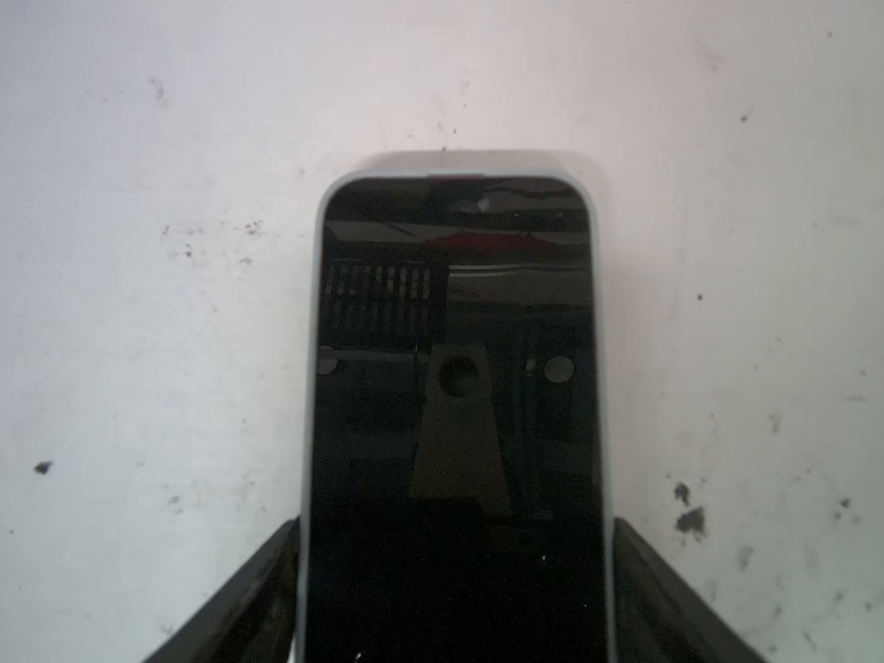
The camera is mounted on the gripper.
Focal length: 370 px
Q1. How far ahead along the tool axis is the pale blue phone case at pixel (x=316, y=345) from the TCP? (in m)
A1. 0.019 metres

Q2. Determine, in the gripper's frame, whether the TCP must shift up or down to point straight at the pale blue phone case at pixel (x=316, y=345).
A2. up

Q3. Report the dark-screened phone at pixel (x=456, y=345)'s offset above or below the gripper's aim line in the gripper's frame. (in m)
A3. up 0.042 metres

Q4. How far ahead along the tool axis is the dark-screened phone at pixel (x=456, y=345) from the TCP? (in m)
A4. 0.019 metres

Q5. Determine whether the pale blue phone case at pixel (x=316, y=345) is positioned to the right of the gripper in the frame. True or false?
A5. false

